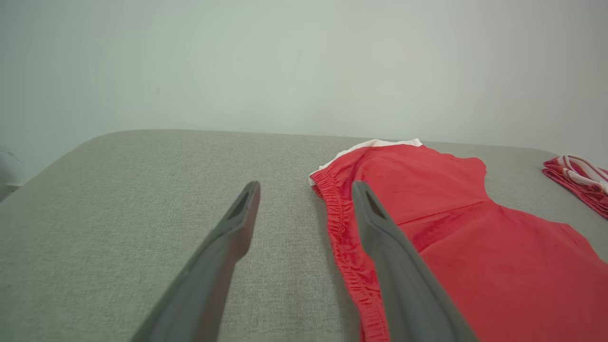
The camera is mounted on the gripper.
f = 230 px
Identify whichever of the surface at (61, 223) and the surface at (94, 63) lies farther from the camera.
The surface at (94, 63) is deeper.

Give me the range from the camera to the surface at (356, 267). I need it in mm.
Close to 190 mm.

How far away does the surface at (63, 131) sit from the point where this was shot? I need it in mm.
The camera is 535 mm from the surface at (63, 131).

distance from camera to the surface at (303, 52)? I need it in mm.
Its depth is about 504 mm.

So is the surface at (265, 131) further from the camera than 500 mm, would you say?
yes

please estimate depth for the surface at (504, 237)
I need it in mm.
Roughly 236 mm.

